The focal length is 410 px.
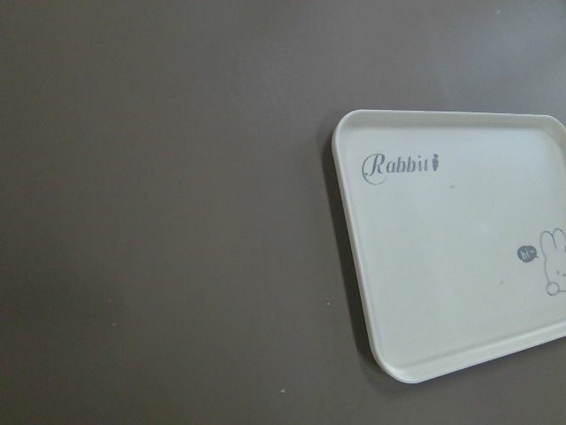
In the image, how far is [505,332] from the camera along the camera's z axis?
36.4 cm

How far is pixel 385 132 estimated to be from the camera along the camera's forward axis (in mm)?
358

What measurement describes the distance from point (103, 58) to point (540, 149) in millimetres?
425

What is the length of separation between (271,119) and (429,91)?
170 millimetres

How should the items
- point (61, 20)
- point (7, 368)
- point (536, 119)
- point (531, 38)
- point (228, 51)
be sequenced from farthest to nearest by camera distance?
1. point (531, 38)
2. point (536, 119)
3. point (228, 51)
4. point (61, 20)
5. point (7, 368)

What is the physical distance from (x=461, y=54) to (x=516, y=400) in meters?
0.33

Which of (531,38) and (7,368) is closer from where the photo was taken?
(7,368)

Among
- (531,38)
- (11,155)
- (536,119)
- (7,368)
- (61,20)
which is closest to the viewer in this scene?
(7,368)

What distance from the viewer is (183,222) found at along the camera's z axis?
0.28 metres

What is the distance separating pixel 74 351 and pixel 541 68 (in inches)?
21.00

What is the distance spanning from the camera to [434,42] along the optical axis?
0.41 meters

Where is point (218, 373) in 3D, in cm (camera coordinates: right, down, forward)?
(-4.2, 10.3, 26.7)

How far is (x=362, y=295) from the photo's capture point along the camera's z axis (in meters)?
0.31

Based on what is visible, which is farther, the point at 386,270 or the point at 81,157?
the point at 386,270

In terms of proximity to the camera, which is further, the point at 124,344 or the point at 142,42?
the point at 142,42

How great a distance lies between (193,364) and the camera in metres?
0.26

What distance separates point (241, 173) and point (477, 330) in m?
0.24

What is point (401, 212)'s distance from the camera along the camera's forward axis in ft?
1.14

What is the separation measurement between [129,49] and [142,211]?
116mm

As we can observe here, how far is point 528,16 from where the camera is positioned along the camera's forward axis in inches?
18.80

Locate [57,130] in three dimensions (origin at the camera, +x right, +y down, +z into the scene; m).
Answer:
(-0.142, -0.053, 0.259)

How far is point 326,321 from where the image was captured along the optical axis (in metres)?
0.30

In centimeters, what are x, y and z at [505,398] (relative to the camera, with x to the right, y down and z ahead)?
(19.0, 15.7, 35.1)
